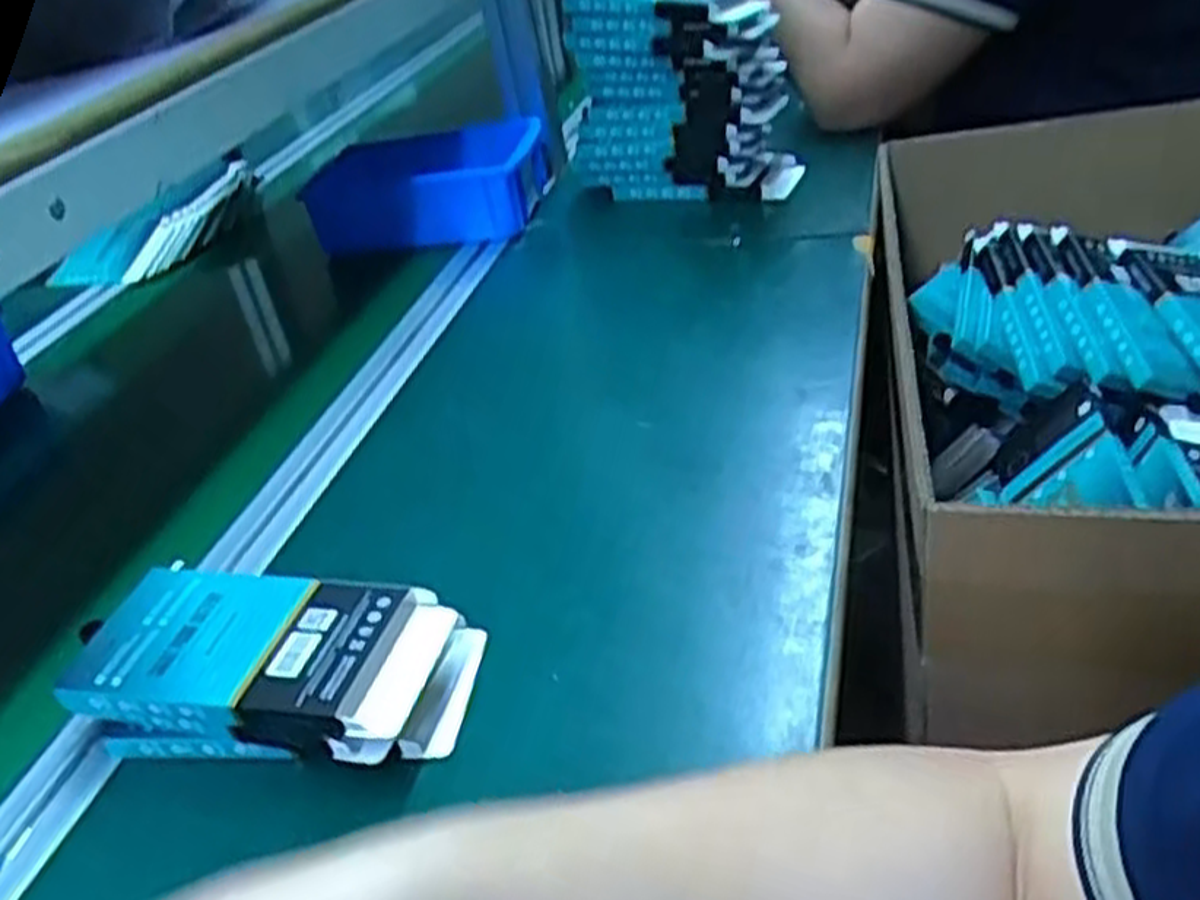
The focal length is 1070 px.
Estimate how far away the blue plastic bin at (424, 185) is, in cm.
97.9
